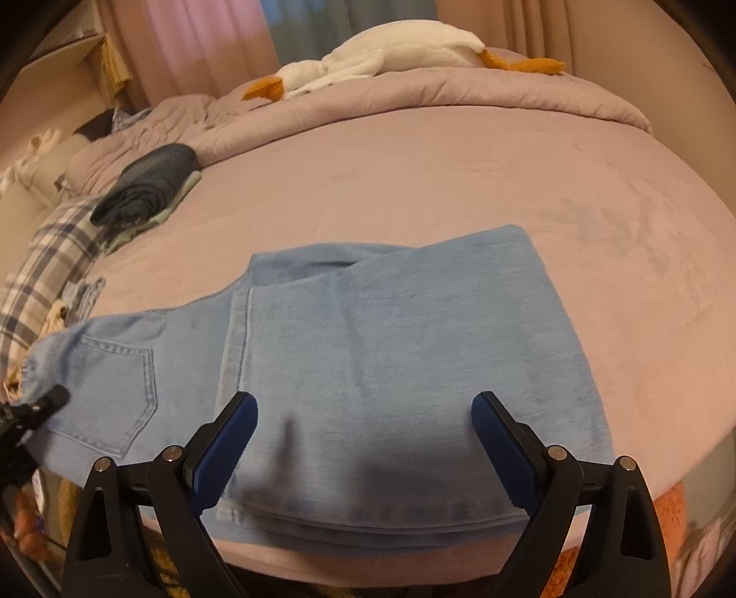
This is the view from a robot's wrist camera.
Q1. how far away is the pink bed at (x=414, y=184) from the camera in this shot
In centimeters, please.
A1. About 27.8 centimeters.

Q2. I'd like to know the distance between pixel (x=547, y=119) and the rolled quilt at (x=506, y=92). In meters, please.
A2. approx 0.108 meters

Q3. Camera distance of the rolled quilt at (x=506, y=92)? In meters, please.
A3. Depth: 0.413 meters.

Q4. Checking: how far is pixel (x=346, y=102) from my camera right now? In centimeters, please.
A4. Somewhere near 46.7 centimeters.

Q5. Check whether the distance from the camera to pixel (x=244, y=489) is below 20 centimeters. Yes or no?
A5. Yes

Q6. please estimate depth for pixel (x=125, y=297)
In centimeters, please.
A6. About 30.1 centimeters.

